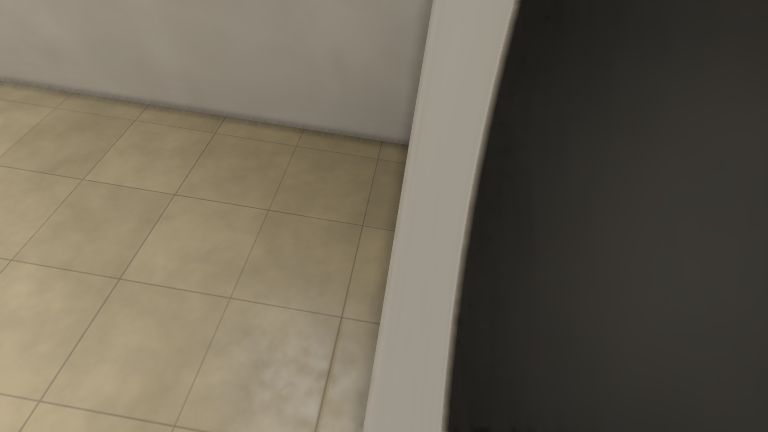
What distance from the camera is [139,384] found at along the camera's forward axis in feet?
2.794

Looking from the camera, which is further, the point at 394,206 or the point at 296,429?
the point at 394,206

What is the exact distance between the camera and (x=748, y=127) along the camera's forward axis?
0.061 metres

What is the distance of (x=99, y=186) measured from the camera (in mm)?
1184

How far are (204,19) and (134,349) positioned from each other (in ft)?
3.099

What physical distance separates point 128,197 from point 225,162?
303mm

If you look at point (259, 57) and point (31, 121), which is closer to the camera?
point (259, 57)

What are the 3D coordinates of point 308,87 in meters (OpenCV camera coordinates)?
(-0.255, -0.434, 1.275)

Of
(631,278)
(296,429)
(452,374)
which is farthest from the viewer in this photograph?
(296,429)

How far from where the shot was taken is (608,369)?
0.284 feet

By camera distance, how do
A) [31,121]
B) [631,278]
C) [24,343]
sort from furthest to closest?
[31,121] > [24,343] > [631,278]

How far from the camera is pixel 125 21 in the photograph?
3.889ft

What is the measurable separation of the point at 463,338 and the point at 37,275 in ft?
4.012

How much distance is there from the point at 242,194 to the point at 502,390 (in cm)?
117.5

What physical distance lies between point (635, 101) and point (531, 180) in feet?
0.219

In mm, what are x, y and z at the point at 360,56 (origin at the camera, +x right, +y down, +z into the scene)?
(-72, -490, 1160)

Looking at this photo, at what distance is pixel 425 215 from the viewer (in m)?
0.047

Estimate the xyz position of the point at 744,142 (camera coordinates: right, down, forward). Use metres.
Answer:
(0.058, -0.012, 0.061)

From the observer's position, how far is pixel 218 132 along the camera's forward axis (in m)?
1.374

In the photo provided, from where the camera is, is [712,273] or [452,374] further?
[452,374]

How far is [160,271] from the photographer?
3.357 feet

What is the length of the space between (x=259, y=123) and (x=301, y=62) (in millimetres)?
329

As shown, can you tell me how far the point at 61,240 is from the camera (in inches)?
41.66
